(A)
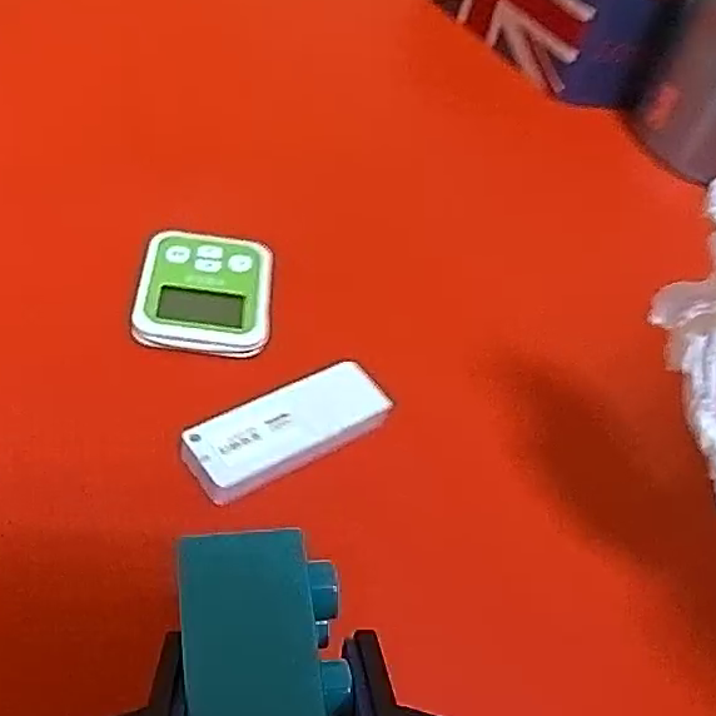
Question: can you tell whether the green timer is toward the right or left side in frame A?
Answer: left

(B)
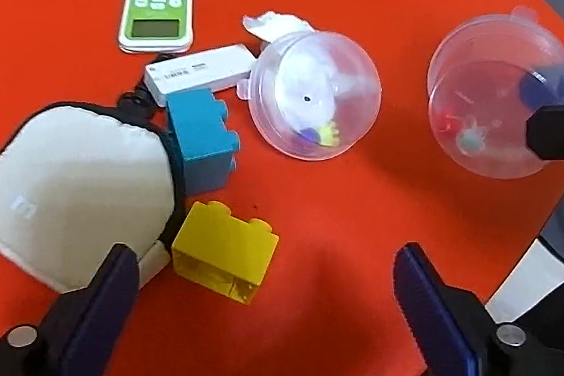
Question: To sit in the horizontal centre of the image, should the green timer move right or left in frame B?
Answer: right

